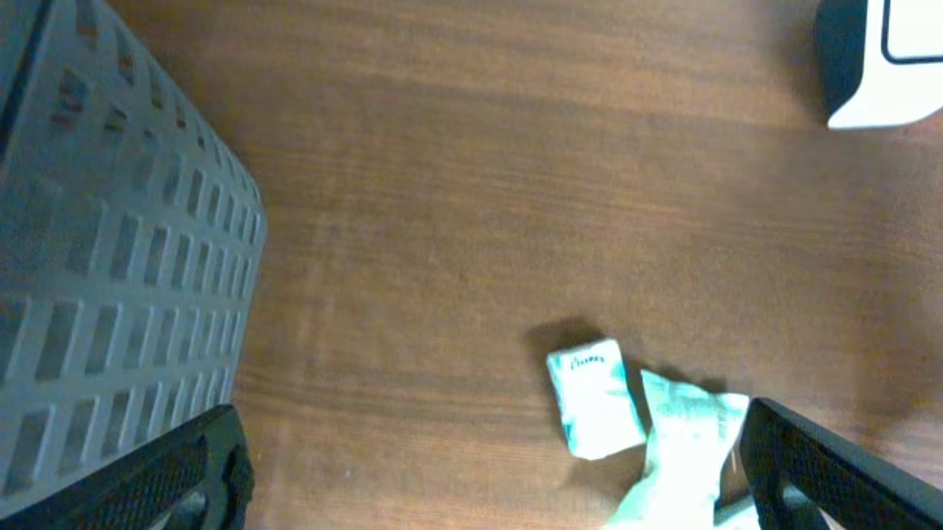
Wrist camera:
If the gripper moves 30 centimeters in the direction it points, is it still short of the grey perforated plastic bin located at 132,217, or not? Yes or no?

No

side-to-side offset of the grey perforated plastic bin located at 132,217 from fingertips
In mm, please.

156 millimeters left

